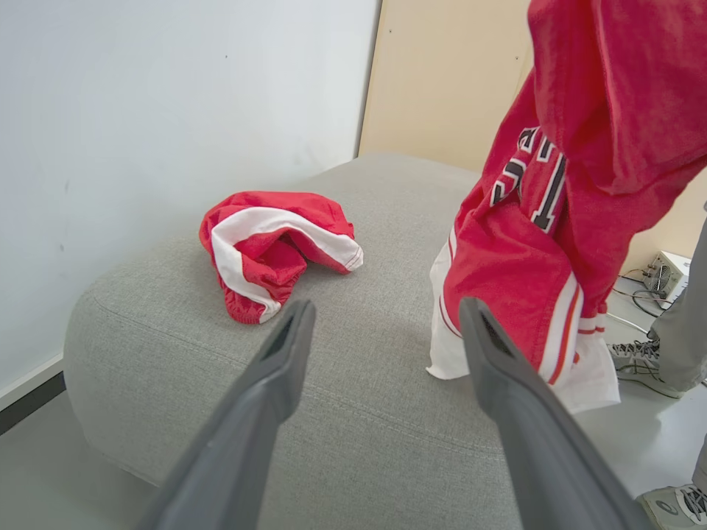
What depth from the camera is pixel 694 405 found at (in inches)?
32.45

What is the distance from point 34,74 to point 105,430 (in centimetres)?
46.7

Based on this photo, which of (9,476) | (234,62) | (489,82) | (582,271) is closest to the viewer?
(582,271)

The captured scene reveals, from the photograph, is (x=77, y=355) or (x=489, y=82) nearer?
(x=77, y=355)

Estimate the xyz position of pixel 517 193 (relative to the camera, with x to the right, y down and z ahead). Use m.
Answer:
(0.107, -0.047, 0.229)

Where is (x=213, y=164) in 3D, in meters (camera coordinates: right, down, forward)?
(-0.318, -0.230, 0.849)

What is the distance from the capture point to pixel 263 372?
0.080 m

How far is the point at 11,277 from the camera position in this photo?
52.9 centimetres

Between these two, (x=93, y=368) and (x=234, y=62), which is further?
(x=234, y=62)

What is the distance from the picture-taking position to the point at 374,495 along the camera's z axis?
306 millimetres

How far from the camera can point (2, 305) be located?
527 millimetres

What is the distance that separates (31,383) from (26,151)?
0.369 metres

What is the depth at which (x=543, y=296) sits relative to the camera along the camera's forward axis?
20.2 cm

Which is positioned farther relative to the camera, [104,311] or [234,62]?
[234,62]

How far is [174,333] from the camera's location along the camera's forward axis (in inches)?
14.40

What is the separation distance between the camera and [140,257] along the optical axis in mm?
450

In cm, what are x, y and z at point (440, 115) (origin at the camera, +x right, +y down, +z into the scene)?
(34.2, -58.5, 139.5)

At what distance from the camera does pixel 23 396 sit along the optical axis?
580mm

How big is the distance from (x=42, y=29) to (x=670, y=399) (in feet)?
4.730

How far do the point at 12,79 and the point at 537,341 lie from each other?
65.9cm

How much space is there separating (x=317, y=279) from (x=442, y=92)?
3.985ft

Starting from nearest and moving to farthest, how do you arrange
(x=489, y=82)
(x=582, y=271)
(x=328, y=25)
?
(x=582, y=271) → (x=328, y=25) → (x=489, y=82)

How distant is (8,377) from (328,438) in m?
0.572
